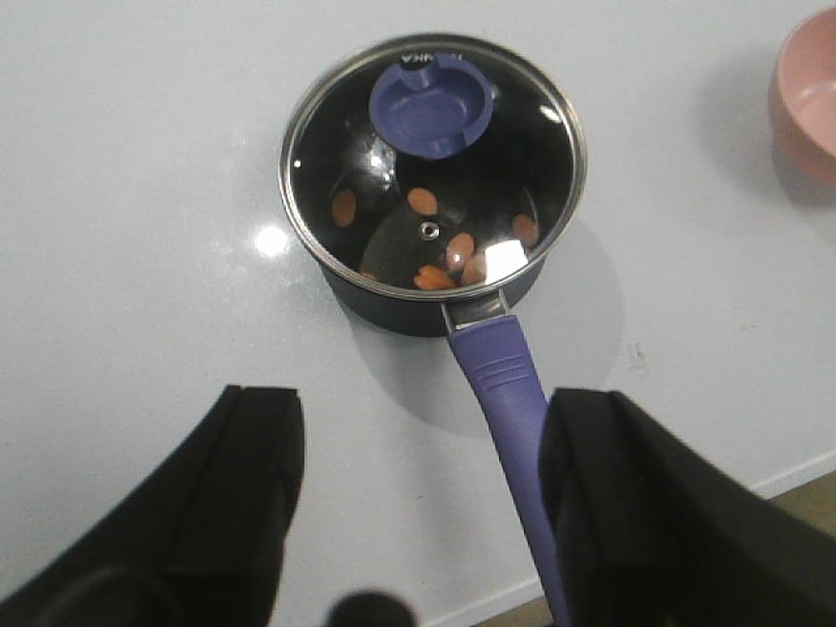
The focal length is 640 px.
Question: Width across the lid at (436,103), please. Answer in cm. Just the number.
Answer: 16.8

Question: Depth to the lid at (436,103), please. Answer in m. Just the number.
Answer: 0.323

